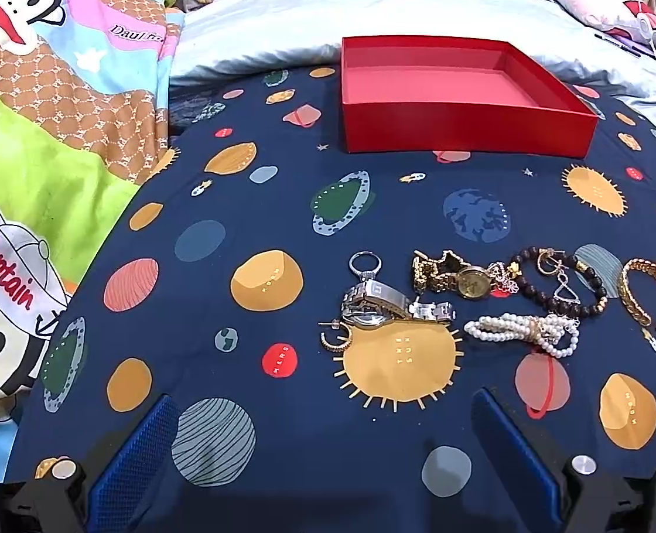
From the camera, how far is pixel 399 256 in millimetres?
227

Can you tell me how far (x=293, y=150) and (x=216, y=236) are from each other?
0.12 metres

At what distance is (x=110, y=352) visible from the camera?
200mm

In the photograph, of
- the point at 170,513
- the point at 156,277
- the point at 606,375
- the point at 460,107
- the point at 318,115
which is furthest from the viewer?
the point at 318,115

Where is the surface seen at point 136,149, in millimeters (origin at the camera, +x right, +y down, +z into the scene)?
(-240, -152, 393)

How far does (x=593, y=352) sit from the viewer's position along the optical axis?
16.6 centimetres

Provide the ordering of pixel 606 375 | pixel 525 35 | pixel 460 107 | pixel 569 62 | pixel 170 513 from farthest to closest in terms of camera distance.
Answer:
pixel 525 35
pixel 569 62
pixel 460 107
pixel 606 375
pixel 170 513

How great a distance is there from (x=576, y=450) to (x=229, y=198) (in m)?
0.30

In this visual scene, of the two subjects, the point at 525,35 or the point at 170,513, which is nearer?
the point at 170,513

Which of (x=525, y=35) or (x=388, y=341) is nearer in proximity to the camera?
(x=388, y=341)

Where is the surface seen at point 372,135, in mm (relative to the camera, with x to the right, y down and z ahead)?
(38, -111, 289)

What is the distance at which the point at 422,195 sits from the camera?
0.856ft

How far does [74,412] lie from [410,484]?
0.20 m

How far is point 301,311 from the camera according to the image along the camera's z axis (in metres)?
0.21

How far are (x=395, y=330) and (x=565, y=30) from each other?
0.88 meters

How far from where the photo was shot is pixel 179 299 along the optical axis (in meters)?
0.22

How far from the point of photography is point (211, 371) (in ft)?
0.61

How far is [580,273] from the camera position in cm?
20.3

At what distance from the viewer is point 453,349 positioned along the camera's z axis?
0.18 meters

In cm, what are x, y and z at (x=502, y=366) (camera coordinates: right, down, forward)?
(9.4, 5.2, 17.2)

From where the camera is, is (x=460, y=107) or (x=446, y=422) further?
(x=460, y=107)

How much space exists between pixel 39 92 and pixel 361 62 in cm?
43.1

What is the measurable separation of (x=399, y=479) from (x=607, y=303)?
0.17 metres
